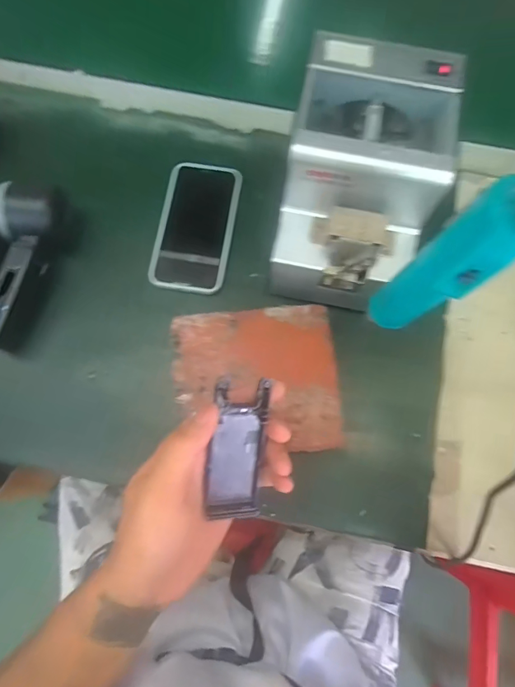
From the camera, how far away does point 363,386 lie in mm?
435

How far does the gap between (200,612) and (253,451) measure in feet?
0.82

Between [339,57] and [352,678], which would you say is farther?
[352,678]

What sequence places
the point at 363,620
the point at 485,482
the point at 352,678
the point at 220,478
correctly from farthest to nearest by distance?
the point at 363,620
the point at 352,678
the point at 485,482
the point at 220,478

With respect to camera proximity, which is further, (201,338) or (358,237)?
(201,338)

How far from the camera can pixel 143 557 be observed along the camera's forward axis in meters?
0.24

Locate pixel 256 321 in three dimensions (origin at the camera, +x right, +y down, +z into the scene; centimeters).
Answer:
(-0.1, -2.0, 38.4)

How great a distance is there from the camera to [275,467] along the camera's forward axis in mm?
291

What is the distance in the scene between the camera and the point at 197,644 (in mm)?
414

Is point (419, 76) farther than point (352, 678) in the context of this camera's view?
No

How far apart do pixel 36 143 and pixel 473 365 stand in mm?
510

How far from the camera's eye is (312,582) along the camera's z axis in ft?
1.68

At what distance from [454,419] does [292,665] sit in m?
0.29

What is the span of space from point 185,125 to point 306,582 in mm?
561

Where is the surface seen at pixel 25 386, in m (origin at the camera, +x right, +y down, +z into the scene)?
(-0.231, 0.043, 0.416)

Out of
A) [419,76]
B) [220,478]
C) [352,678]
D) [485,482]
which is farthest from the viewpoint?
[352,678]

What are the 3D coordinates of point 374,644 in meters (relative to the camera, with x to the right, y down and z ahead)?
(0.139, 0.355, 0.494)

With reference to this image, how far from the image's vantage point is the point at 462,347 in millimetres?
422

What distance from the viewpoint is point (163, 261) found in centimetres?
43.3

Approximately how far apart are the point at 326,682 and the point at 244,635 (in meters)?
0.10

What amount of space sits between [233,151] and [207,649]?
0.52 m

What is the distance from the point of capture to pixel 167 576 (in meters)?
0.26

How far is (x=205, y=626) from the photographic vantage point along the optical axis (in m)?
0.43
